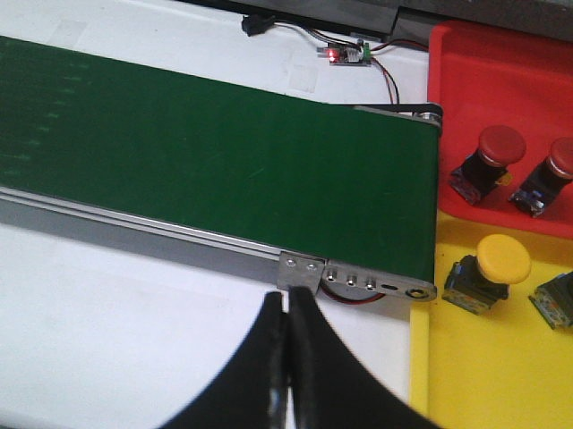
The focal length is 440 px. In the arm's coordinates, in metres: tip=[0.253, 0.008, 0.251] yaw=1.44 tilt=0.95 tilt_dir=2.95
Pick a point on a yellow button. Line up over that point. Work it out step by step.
Yellow button: at (504, 261)
Where the gripper would land: below the image
Error right in the image ≈ 0.160 m
Error up in the image ≈ 0.100 m
Image right, in the arm's axes = (cos(yaw), sin(yaw)) = (cos(1.44), sin(1.44)) = (0.130, 0.991)
Image up, in the arm's axes = (-sin(yaw), cos(yaw)) = (-0.991, 0.130)
Move = error right × image right + error up × image up = 0.160 × (0.130, 0.991) + 0.100 × (-0.991, 0.130) = (-0.078, 0.172) m
New position = tip + move = (0.253, 0.008) + (-0.078, 0.172) = (0.175, 0.180) m
Length of the move = √((-0.078)² + 0.172²) = 0.189 m
Already lined up (within 0.02 m)? 0.189 ≥ 0.02, so no
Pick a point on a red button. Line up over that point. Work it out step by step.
Red button: at (502, 145)
Where the gripper would land: below the image
Error right in the image ≈ 0.184 m
Error up in the image ≈ 0.201 m
Image right, in the arm's axes = (cos(yaw), sin(yaw)) = (cos(1.44), sin(1.44)) = (0.130, 0.991)
Image up, in the arm's axes = (-sin(yaw), cos(yaw)) = (-0.991, 0.130)
Move = error right × image right + error up × image up = 0.184 × (0.130, 0.991) + 0.201 × (-0.991, 0.130) = (-0.175, 0.208) m
New position = tip + move = (0.253, 0.008) + (-0.175, 0.208) = (0.078, 0.216) m
Length of the move = √((-0.175)² + 0.208²) = 0.272 m
Already lined up (within 0.02 m)? 0.272 ≥ 0.02, so no
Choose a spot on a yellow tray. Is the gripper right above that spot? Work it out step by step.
Yellow tray: at (494, 370)
Where the gripper would land: below the image
Error right in the image ≈ 0.175 m
Error up in the image ≈ 0.044 m
Image right, in the arm's axes = (cos(yaw), sin(yaw)) = (cos(1.44), sin(1.44)) = (0.130, 0.991)
Image up, in the arm's axes = (-sin(yaw), cos(yaw)) = (-0.991, 0.130)
Move = error right × image right + error up × image up = 0.175 × (0.130, 0.991) + 0.044 × (-0.991, 0.130) = (-0.021, 0.179) m
New position = tip + move = (0.253, 0.008) + (-0.021, 0.179) = (0.232, 0.187) m
Length of the move = √((-0.021)² + 0.179²) = 0.180 m
Lined up (within 0.02 m)? 0.180 ≥ 0.02, so no
